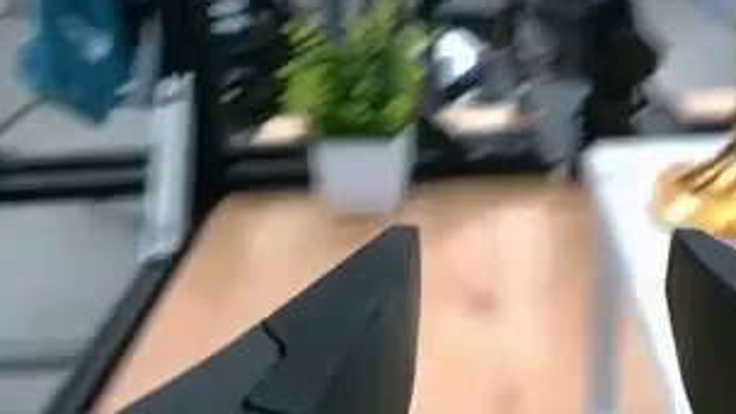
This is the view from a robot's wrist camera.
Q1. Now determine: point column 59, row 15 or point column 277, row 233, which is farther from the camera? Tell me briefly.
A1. It would be point column 59, row 15.

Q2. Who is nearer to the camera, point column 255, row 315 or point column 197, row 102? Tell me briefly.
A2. That would be point column 255, row 315.

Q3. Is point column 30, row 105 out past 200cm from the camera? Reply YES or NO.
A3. YES.

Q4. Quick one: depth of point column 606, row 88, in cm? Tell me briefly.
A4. Its depth is about 66.3cm.

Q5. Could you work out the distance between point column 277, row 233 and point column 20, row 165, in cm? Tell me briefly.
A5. 27.7cm

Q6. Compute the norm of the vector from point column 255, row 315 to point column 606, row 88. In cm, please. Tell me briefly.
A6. Roughly 35.3cm.

